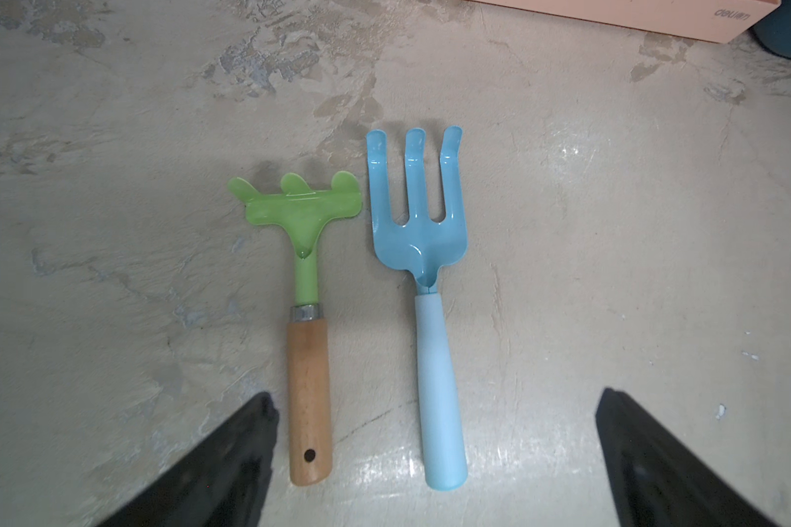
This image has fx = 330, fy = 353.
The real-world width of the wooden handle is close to 2.1 centimeters.
